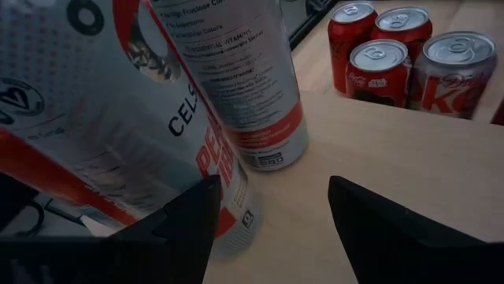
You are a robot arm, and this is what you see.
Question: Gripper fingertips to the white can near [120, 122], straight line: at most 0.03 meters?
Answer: no

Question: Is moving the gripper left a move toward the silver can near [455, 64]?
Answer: no

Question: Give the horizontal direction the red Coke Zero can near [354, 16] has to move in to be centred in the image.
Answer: left

